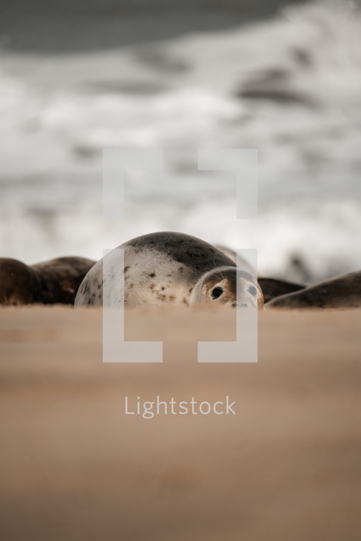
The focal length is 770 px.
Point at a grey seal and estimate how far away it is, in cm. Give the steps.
Location: (170, 275)
Endpoints: (87, 273), (255, 277)
Apparent span = sqrt((255 - 87)**2 + (277 - 273)**2) = 168 px
Actual span ~ 55.0 cm
Depth = focal length * actual span / apparent span = 770 * 55.0 / 168 = 252.1 cm
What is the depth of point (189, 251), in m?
2.601
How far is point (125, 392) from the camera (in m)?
1.501
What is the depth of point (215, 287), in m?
2.315
